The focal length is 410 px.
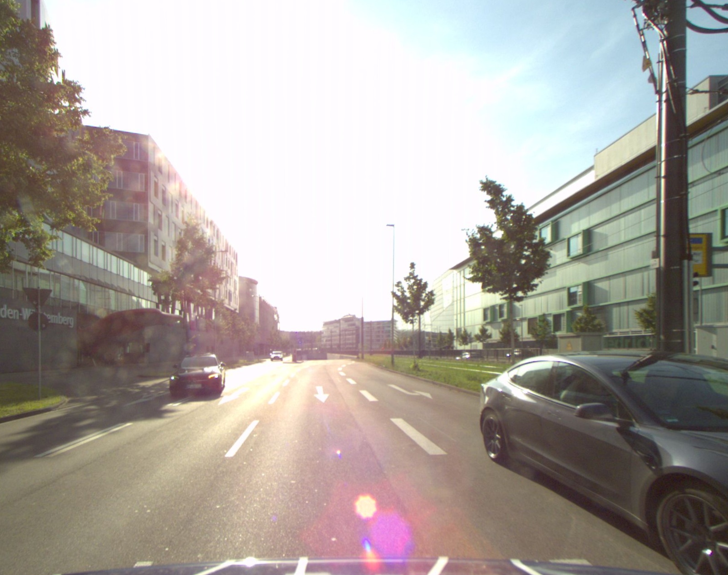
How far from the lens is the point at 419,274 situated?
25.8 metres

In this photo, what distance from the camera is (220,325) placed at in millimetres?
38098

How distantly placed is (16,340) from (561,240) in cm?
7015

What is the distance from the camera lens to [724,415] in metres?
4.24

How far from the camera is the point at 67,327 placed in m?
29.9

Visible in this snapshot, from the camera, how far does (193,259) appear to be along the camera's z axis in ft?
89.2

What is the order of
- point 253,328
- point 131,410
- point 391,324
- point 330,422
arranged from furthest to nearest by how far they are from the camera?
1. point 253,328
2. point 391,324
3. point 131,410
4. point 330,422

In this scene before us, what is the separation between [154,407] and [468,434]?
9140mm

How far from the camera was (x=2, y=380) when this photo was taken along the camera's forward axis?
19.1 meters

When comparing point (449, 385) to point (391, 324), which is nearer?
point (449, 385)

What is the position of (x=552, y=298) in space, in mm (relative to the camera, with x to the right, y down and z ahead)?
(29141, 2296, 71471)

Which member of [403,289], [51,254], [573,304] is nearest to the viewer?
[51,254]

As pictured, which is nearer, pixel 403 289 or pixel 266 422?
pixel 266 422

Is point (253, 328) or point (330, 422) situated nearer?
point (330, 422)

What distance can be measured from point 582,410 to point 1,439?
33.1ft

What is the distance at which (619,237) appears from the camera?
58.0 meters

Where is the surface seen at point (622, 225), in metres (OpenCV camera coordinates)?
(30.86, -6.91, 57.61)

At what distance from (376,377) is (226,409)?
1149cm

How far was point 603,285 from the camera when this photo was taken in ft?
196

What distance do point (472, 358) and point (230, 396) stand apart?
3221 centimetres

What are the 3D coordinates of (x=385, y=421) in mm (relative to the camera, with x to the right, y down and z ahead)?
(433, 2977, 9010)

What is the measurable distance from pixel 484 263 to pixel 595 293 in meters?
54.2

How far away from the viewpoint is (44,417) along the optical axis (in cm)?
961
